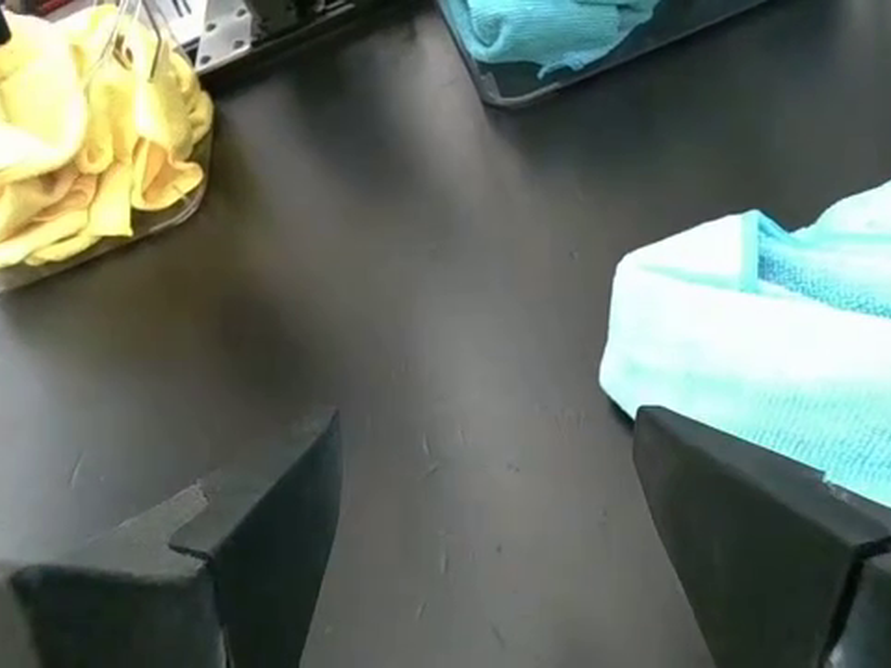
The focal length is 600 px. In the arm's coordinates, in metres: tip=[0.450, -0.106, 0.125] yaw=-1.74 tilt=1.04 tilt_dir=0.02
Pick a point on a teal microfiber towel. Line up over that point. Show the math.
Teal microfiber towel: at (823, 336)
Spot straight below the gripper: (575, 605)
Error right in the image ≈ 0.086 m
Error up in the image ≈ 0.054 m
Image right, in the arm's axes = (cos(yaw), sin(yaw)) = (cos(-1.74), sin(-1.74)) = (-0.168, -0.986)
Image up, in the arm's axes = (-sin(yaw), cos(yaw)) = (0.986, -0.168)
Move = error right × image right + error up × image up = 0.086 × (-0.168, -0.986) + 0.054 × (0.986, -0.168) = (0.039, -0.094) m
Target = tip + move = (0.450, -0.106) + (0.039, -0.094) = (0.489, -0.200) m
Length of the move = √(0.039² + (-0.094)²) = 0.102 m
Lined up before moving (within 0.02 m)? 0.102 ≥ 0.02, so no
